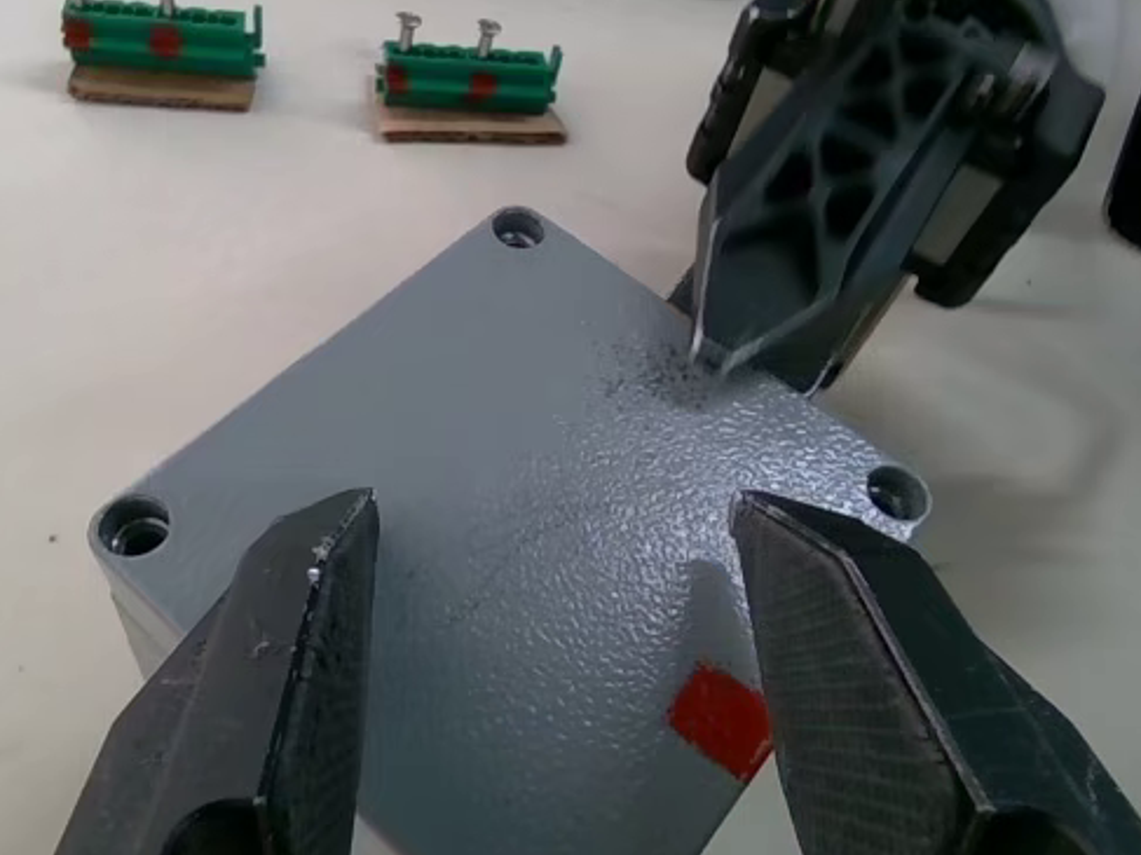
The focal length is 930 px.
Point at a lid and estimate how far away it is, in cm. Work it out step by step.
Pixel: (514, 591)
Opposite edges: (223, 419), (748, 784)
Span in the image = sqrt((748 - 223)^2 + (784 - 419)^2) = 639 px
Actual span: about 7.0 cm
Depth = focal length * actual span / span in the image = 930 * 7.0 / 639 = 10.2 cm
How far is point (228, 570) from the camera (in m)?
0.098
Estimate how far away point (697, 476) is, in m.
0.114
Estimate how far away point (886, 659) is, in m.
0.067
